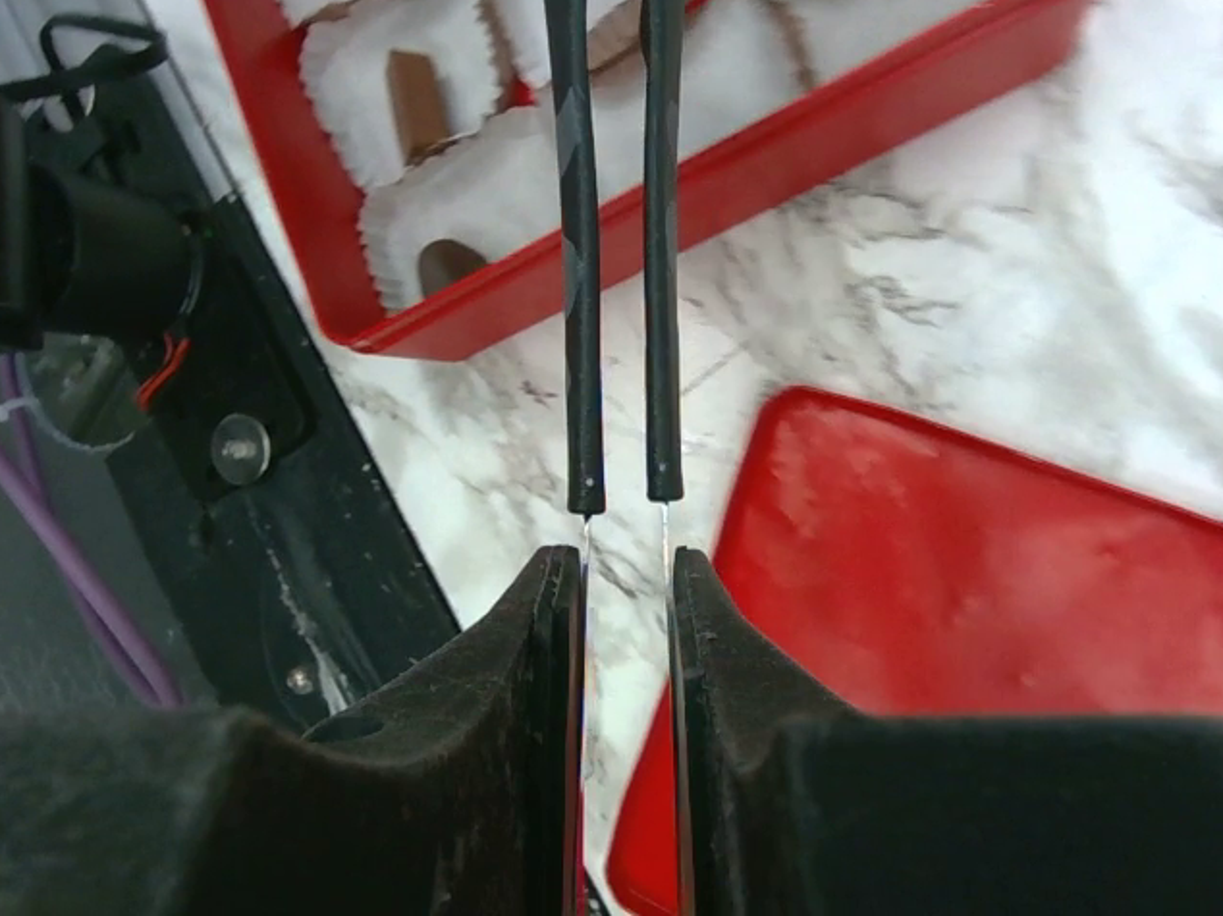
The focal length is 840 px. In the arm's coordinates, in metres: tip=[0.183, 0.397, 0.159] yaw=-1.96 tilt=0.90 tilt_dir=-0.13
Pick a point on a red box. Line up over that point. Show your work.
Red box: pixel (1004, 43)
Where the gripper would land: (774, 508)
Gap right in the image ≈ 0.070 m
Gap up in the image ≈ 0.127 m
Image right, in the arm's axes = (cos(yaw), sin(yaw)) = (cos(-1.96), sin(-1.96)) = (-0.379, -0.925)
Image up, in the arm's axes = (-sin(yaw), cos(yaw)) = (0.925, -0.379)
Move = gap right · image right + gap up · image up = 0.070 · (-0.379, -0.925) + 0.127 · (0.925, -0.379) = (0.091, -0.113) m
Target = tip + move = (0.183, 0.397) + (0.091, -0.113) = (0.274, 0.284) m
Distance to move = √(0.091² + (-0.113)²) = 0.145 m
Lined up before the move (within 0.02 m)? 0.145 ≥ 0.02, so no
